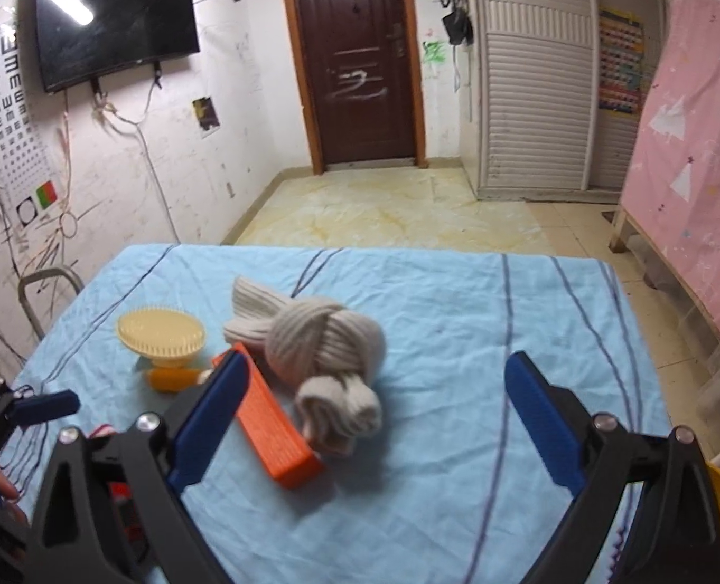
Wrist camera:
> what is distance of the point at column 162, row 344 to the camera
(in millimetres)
Roughly 183 millimetres.
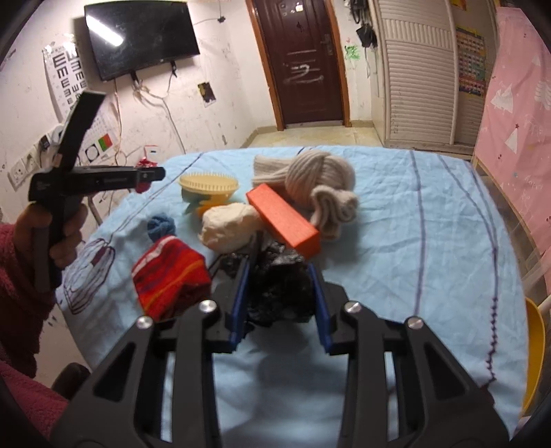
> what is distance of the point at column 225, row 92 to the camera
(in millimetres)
Roughly 1807 millimetres.
